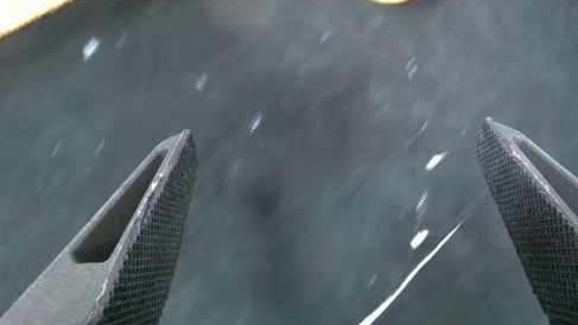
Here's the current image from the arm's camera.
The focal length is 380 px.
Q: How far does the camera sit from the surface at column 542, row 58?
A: 24.5 centimeters
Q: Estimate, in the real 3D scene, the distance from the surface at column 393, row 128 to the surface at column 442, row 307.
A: 9.9 centimeters
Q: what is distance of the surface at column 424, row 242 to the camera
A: 20.5 centimeters
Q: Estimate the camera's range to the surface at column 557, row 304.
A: 8.0 centimeters
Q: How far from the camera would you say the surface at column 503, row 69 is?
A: 23.7 centimeters
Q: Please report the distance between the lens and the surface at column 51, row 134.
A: 18.5 centimeters
